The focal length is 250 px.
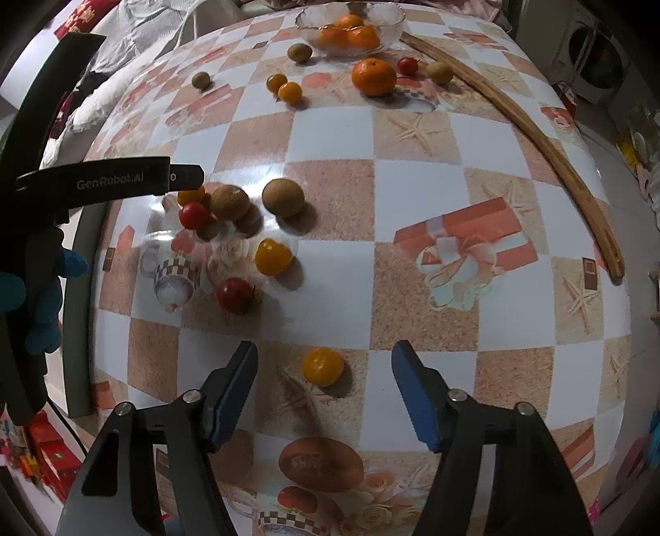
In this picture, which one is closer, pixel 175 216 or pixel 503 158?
pixel 503 158

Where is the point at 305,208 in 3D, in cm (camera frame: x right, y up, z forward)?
(-1.2, 4.8, 16.2)

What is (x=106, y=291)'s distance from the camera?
186 mm

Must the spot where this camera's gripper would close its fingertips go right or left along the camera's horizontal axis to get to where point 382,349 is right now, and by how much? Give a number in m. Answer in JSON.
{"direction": "right", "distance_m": 0.032}

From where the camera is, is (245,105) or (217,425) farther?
(245,105)

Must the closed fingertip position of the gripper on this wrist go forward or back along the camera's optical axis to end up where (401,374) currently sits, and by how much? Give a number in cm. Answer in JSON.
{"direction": "back", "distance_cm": 2.9}

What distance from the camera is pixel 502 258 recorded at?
13.3cm

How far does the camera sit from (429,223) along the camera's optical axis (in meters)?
0.15

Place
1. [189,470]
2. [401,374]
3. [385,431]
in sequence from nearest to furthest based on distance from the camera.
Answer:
1. [189,470]
2. [401,374]
3. [385,431]

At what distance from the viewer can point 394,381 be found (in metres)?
0.13

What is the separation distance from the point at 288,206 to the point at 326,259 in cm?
4.0

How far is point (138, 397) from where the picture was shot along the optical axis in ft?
0.52

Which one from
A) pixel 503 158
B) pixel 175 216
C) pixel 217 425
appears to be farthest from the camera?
pixel 175 216

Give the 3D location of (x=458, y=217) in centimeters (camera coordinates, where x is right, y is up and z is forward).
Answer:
(8.7, 4.1, 14.4)

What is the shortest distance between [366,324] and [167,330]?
144 millimetres

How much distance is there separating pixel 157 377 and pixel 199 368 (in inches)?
1.85

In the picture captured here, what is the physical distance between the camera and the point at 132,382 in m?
0.16

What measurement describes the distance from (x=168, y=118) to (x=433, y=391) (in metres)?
0.37

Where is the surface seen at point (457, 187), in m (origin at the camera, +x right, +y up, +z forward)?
(0.092, 0.064, 0.148)

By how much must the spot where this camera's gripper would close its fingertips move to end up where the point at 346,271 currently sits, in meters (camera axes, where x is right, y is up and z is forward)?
(0.012, 0.043, 0.020)

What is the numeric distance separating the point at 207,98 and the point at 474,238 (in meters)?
0.31

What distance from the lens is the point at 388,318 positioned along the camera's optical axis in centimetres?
13.9

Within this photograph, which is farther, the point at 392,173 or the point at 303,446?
the point at 392,173

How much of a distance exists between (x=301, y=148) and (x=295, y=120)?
37 mm

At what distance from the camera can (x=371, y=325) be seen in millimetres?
140

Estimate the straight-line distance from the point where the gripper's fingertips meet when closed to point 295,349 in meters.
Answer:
0.02

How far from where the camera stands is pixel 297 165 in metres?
0.17
